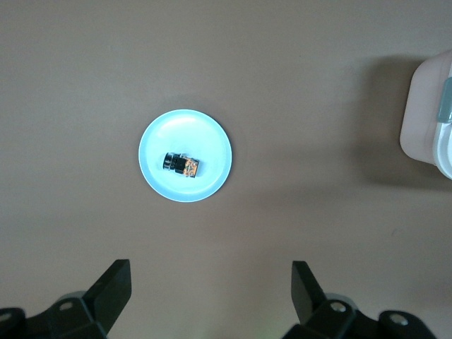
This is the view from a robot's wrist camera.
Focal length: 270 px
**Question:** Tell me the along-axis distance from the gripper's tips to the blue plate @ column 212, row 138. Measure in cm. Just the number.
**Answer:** 39.8

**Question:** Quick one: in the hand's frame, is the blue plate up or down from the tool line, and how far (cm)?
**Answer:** up 9.7

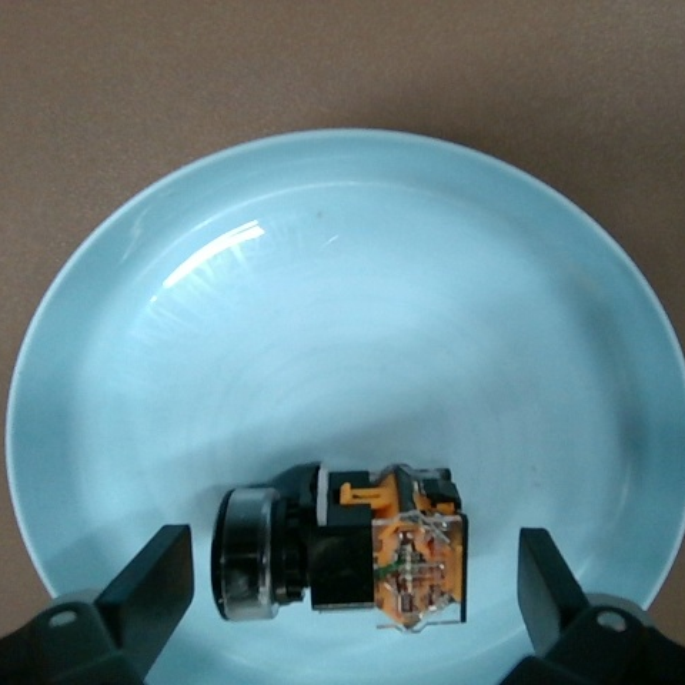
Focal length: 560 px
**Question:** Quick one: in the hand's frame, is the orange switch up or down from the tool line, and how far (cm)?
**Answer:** up 1.1

